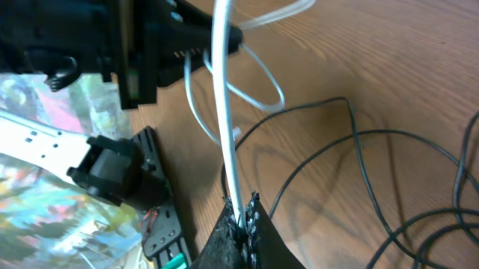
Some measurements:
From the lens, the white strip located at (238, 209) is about 8 cm away.
